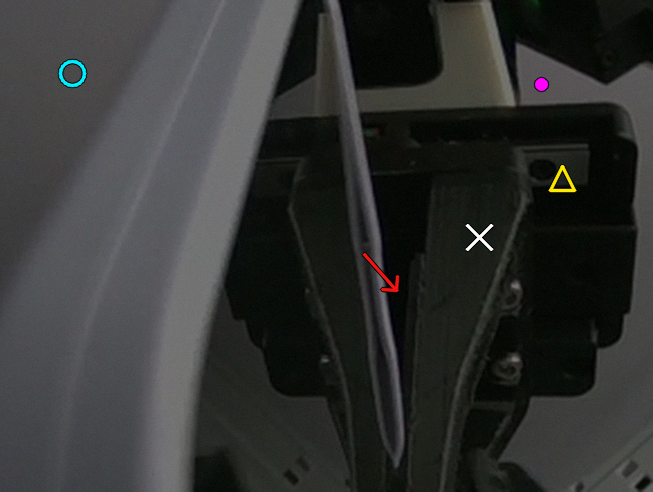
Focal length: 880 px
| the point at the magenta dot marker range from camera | 66.1 cm |
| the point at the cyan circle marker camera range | 72.1 cm |
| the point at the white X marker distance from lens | 16.8 cm |
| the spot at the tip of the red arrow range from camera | 18.1 cm |
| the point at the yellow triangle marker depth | 19.2 cm |
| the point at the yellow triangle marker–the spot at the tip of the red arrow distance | 4.6 cm |
